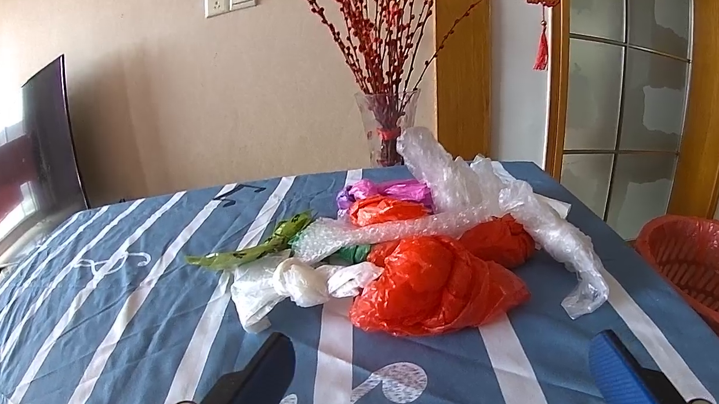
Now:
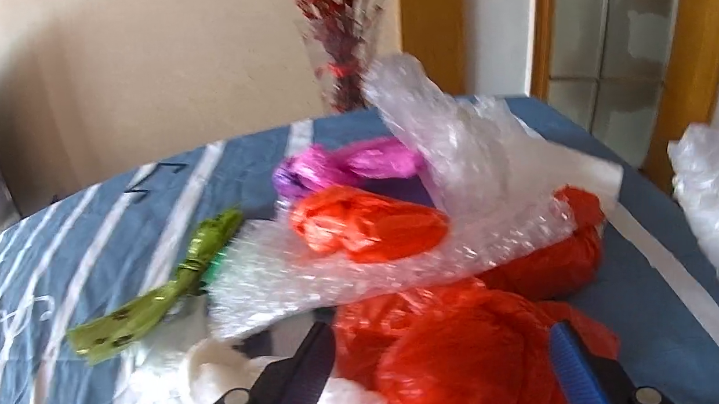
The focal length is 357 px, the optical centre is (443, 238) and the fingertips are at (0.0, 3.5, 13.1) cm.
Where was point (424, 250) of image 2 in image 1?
[415, 218]
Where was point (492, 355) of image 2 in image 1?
[434, 254]
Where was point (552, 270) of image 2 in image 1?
[493, 247]
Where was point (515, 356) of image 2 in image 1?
[446, 259]
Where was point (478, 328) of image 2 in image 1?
[429, 243]
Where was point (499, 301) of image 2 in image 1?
[443, 237]
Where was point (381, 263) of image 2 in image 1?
[393, 222]
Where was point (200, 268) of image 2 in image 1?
[285, 238]
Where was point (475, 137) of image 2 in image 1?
[458, 177]
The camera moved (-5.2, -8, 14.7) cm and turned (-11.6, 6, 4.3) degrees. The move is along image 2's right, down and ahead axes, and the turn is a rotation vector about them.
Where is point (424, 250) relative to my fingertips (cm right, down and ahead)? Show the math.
Match in image 1: (415, 218)
Lens distortion: small
Without the rotation = (415, 218) rotated by (11.6, -6, -4.3) degrees = (371, 147)
Shift in y = 147 - 250 = -103 px
Pixels from centre = 147 - 238 = -91 px
Depth = (focal length * move down - pixels from centre * move ahead) / shift = (357 * (-8) - (-91) * 14.7) / (-103) = (-2856 - (-1337.7)) / (-103) = -1518.3 / (-103) = 14.7 cm
Right of the camera = (x - centre x) * depth / focal length = (424 - 443) * 14.7 / 357 = -0.8 cm
Down from the camera = (y - centre y) * depth / focal length = (250 - 238) * 14.7 / 357 = 0.5 cm
From the fingertips = (right, down, depth) - fingertips = (-0.8, 0.5, 14.7) - (0.0, 3.5, 13.1) = (-0.8, -3.0, 1.6) cm
Is that point where the fingertips would close? no
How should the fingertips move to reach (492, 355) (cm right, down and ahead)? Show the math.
Match in image 1: (434, 254)
Lens distortion: small
Without the rotation = (434, 254) rotated by (11.6, -6, -4.3) degrees = (394, 183)
Shift in y = 183 - 355 = -172 px
Pixels from centre = 183 - 238 = -55 px
Depth = (focal length * move down - pixels from centre * move ahead) / shift = (357 * (-8) - (-55) * 14.7) / (-172) = (-2856 - (-808.5)) / (-172) = -2047.5 / (-172) = 11.9 cm
Right of the camera: about 1.7 cm
Down from the camera: about 4.1 cm
From the fingertips = (right, down, depth) - fingertips = (1.7, 4.1, 11.9) - (0.0, 3.5, 13.1) = (1.7, 0.6, -1.2) cm
Is that point where the fingertips would close? yes
